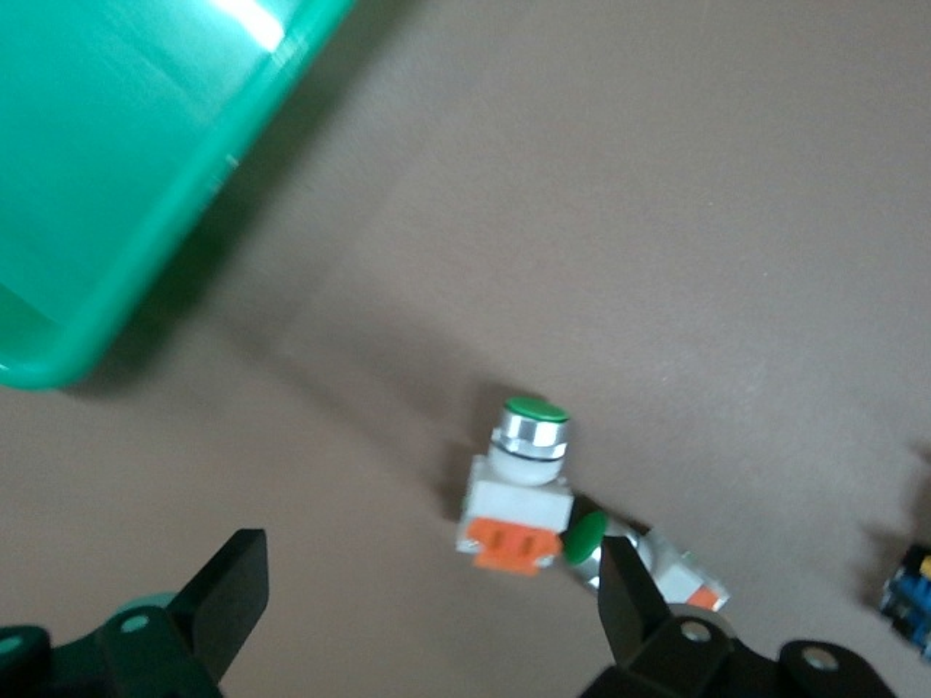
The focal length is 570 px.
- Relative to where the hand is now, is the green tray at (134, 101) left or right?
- left
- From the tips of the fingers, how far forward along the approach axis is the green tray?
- about 60 mm
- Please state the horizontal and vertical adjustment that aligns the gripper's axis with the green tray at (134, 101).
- 116 mm to the left and 154 mm up
